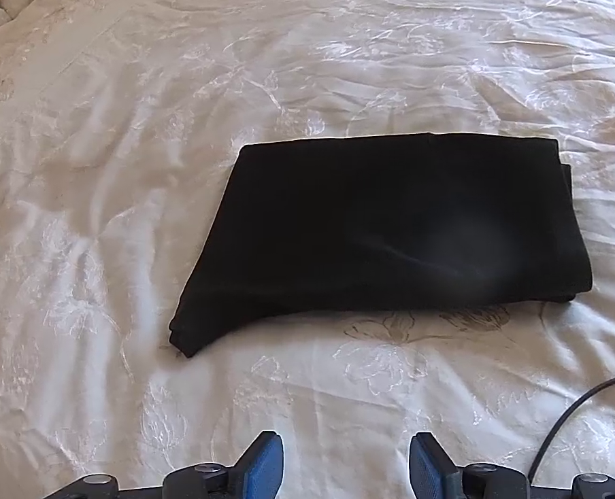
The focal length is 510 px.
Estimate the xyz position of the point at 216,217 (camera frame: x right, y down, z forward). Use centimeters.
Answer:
(-8.1, -3.0, 44.2)

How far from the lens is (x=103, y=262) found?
18.30 inches

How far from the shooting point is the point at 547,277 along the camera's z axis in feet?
1.041

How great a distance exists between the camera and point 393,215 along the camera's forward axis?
1.259 feet

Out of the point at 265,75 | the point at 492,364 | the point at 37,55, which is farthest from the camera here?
the point at 37,55

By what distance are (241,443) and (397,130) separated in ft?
1.049

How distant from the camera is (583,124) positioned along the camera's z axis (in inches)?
17.07

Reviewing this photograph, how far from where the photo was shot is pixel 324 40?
60.6cm

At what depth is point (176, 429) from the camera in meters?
0.319

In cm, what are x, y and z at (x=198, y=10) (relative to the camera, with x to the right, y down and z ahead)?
(-19.0, -41.3, 78.0)

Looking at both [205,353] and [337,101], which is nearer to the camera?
[205,353]

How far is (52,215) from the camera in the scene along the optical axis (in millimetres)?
537

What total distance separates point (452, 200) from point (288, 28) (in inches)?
16.03

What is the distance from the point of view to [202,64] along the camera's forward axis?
2.091ft

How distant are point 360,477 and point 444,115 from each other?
1.136 feet

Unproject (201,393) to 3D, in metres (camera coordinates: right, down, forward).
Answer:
(-0.075, 0.099, 0.337)

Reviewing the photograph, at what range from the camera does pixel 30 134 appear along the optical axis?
61.2 centimetres

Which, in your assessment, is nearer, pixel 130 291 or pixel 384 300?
pixel 384 300

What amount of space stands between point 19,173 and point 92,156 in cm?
11.7

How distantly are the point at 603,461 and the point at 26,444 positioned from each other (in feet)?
1.362

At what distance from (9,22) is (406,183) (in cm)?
96.1

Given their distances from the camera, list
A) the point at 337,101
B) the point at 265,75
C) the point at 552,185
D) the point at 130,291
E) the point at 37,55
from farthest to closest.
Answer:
the point at 37,55
the point at 265,75
the point at 337,101
the point at 130,291
the point at 552,185

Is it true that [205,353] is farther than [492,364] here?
Yes
